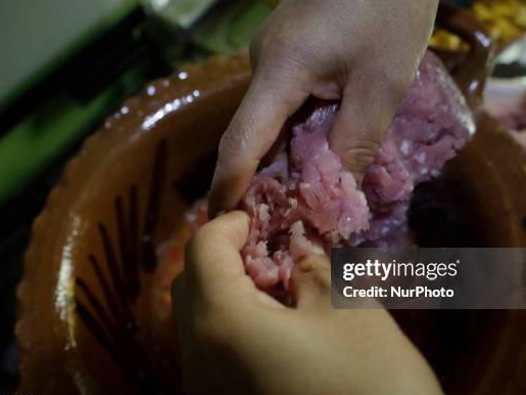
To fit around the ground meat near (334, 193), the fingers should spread 7.3 cm.
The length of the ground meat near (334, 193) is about 13.0 cm.
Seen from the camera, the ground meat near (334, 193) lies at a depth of 36.2 cm.
